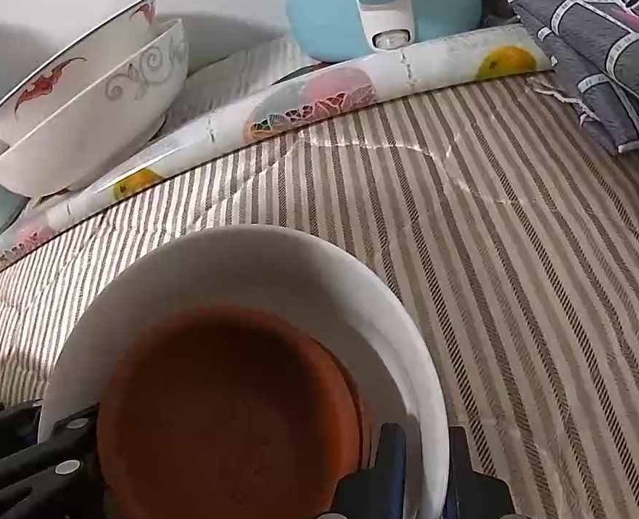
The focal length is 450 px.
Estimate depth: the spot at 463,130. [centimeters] 23.2 centimeters
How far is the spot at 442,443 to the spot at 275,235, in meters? 0.074 meters
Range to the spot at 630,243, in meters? 0.159 meters
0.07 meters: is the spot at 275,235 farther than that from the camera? yes
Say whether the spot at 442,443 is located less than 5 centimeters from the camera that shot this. no
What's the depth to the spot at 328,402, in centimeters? 11.4 centimeters
